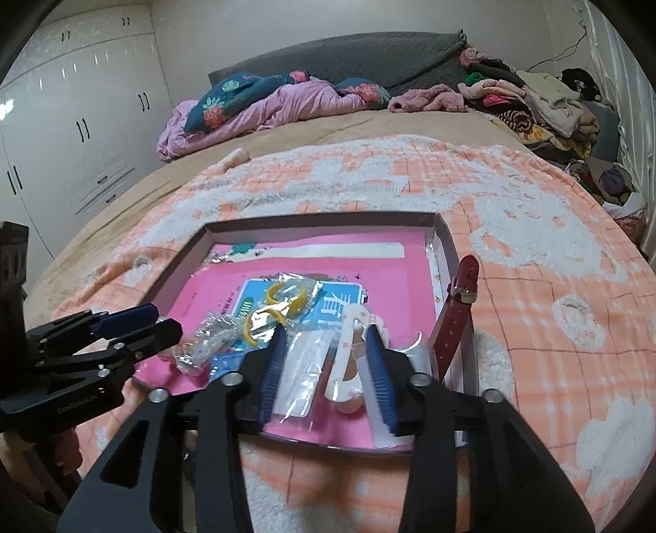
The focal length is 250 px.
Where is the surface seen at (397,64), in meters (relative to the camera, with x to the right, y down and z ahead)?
(0.513, -1.467, 1.306)

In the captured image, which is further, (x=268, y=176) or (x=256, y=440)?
(x=268, y=176)

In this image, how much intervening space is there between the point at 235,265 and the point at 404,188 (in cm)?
28.5

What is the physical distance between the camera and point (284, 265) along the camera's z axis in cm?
27.5

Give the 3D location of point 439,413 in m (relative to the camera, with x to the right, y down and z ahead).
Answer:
(0.032, 0.040, 0.057)

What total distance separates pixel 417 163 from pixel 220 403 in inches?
21.00

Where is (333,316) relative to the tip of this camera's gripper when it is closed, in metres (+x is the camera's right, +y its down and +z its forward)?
(0.005, 0.003, 0.083)

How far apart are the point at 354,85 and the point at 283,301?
56.20 inches

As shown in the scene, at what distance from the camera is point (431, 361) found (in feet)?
0.399

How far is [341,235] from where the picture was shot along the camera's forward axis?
0.289 meters

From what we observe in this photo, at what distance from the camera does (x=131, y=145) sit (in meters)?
1.660

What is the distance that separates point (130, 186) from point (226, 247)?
2.375 metres

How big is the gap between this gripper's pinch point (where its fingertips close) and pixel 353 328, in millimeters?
45

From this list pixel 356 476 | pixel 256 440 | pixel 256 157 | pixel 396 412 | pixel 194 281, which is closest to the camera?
pixel 396 412

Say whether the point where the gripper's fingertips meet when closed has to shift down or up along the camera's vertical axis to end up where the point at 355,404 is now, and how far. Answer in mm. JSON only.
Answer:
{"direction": "down", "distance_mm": 46}

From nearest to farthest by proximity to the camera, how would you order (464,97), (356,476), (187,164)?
(356,476) < (187,164) < (464,97)

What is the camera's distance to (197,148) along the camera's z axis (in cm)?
126.6

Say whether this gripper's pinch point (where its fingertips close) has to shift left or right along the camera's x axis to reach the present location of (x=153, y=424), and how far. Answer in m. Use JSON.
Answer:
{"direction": "left", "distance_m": 0.050}

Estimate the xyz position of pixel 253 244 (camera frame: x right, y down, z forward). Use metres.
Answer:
(-0.096, -0.033, 0.322)

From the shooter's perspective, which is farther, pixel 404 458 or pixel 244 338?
pixel 244 338

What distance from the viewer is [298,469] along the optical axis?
12.6 cm

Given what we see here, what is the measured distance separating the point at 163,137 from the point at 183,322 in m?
1.682

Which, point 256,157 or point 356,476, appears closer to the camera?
point 356,476

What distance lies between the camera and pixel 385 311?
209 mm

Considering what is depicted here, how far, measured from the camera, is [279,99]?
116.3 cm

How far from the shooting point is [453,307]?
128mm

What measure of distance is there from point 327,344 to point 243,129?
1.460m
